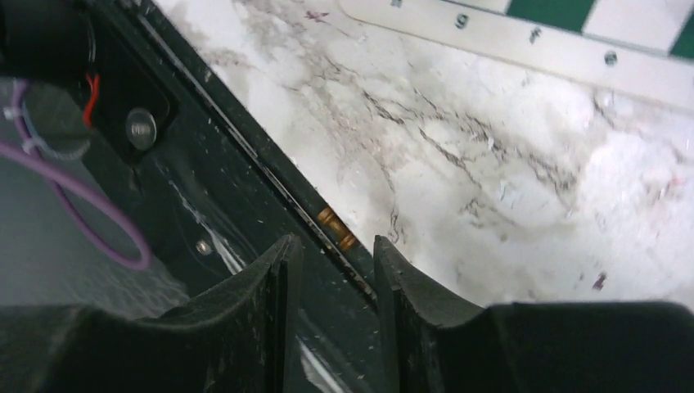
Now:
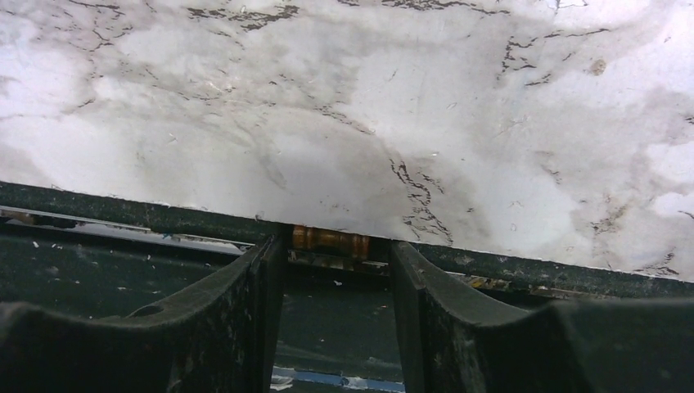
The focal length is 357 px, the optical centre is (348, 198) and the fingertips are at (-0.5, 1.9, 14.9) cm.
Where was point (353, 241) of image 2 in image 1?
[346, 237]
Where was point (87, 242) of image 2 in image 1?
[230, 139]
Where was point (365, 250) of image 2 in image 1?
[348, 245]
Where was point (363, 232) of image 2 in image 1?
[356, 234]
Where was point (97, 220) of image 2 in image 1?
[237, 131]
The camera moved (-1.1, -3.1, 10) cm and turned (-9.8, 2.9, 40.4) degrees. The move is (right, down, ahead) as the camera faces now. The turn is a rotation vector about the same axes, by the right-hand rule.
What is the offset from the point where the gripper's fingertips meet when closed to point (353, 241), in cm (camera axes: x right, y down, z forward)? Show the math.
Match in image 1: (346, 237)
Lens distortion: small
With the camera's turn undone = (346, 237) rotated by (9.8, -2.9, -40.4) degrees = (334, 179)
Disparity in y = 179 − 241 = -62 px
Pixels from centre = 179 − 198 = -19 px
Depth = (focal length × move down − pixels from centre × move ahead) / disparity = (357 × (-3.1) − (-19) × 10) / (-62) = (-1106.7 − (-190)) / (-62) = -916.7 / (-62) = 14.8 cm
Right of the camera = (x − centre x) × depth / focal length = (353 − 348) × 14.8 / 357 = 0.2 cm
Down from the camera = (y − centre y) × depth / focal length = (241 − 198) × 14.8 / 357 = 1.8 cm
From the fingertips = (right, down, depth) − fingertips = (0.2, 1.8, 14.8) − (-0.5, 1.9, 14.9) = (0.7, -0.1, -0.1) cm
Would closing now pinch that exact spot? yes
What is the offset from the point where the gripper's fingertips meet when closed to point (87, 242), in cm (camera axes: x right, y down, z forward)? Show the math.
Match in image 1: (230, 139)
Lens distortion: small
With the camera's turn undone = (230, 139) rotated by (9.8, -2.9, -40.4) degrees = (176, 180)
Disparity in x = 176 − 87 = 89 px
Pixels from centre = 176 − 348 = -172 px
Depth = (focal length × move right − pixels from centre × move ahead) / disparity = (357 × (-1.1) − (-172) × 10) / 89 = (-392.7 − (-1720)) / 89 = 1327.3 / 89 = 14.9 cm
Right of the camera ≈ -11.1 cm
Down from the camera ≈ 1.9 cm
From the fingertips = (right, down, depth) − fingertips = (-11.1, 1.9, 14.9) − (-0.5, 1.9, 14.9) = (-10.6, 0.0, 0.0) cm
Would closing now pinch that exact spot? no
